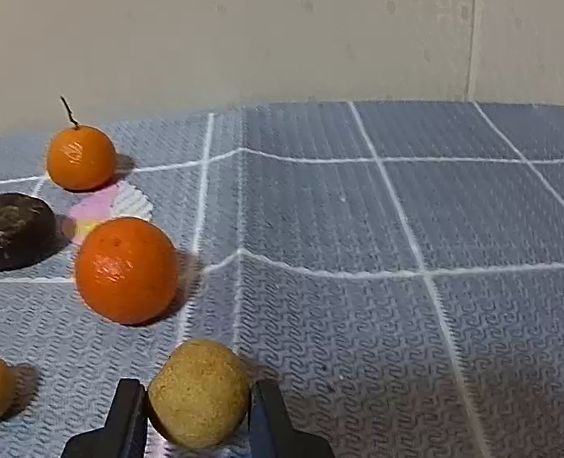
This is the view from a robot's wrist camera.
[request] Tell me the distance from the viewpoint to pixel [400, 286]. In meters, please. Tell me briefly.
[reply] Roughly 0.195 m from the viewpoint.
[request] If I'm looking through this camera, how far away is pixel [53, 33]? In meters, please. Tell me briefly.
[reply] Roughly 0.315 m from the viewpoint.
[request] What's farther from the viewpoint: pixel [167, 274] or pixel [527, 418]? Tell me briefly.
[reply] Farther: pixel [167, 274]
[request] Along the viewing direction, how far away is pixel [463, 250]? In meters, please. Answer in a sentence.
[reply] Pixel [463, 250] sits about 0.216 m away.
[request] Taking depth into account, what's the distance between pixel [475, 316] and pixel [167, 274]? In meters, please. Tell me briefly.
[reply] Best guess: 0.118 m.
[request] Would pixel [475, 316] be more than 0.4 m from the camera in this shot?
[reply] No
[request] Pixel [207, 306] — depth? In meters, please. Answer in a sentence.
[reply] The camera is 0.185 m from pixel [207, 306].
[request] Please estimate how far pixel [400, 286] lies from pixel [207, 306]. In meters, please. Tell me briefly.
[reply] Best guess: 0.078 m.
